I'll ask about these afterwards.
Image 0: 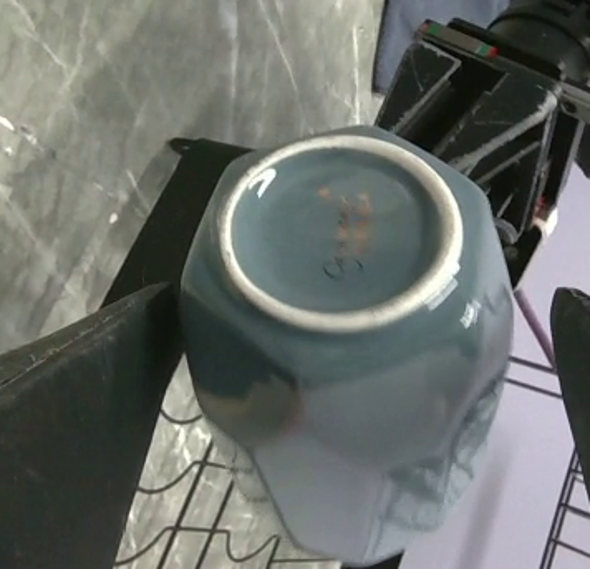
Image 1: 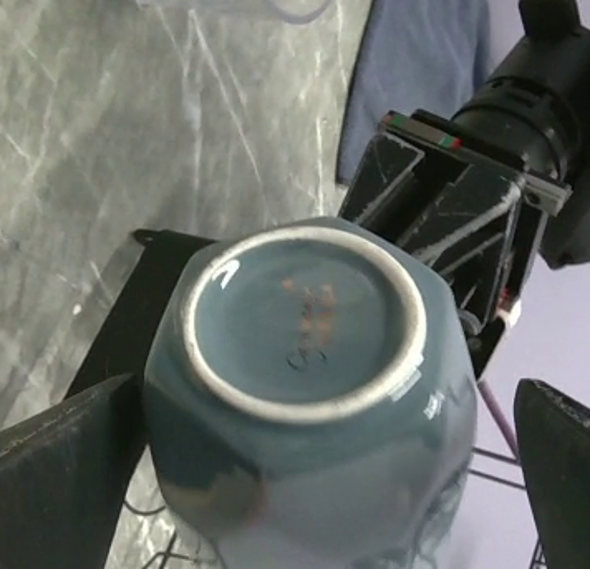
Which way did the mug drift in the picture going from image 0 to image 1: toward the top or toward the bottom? Toward the bottom
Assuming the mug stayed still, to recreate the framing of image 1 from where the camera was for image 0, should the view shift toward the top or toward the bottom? Toward the top
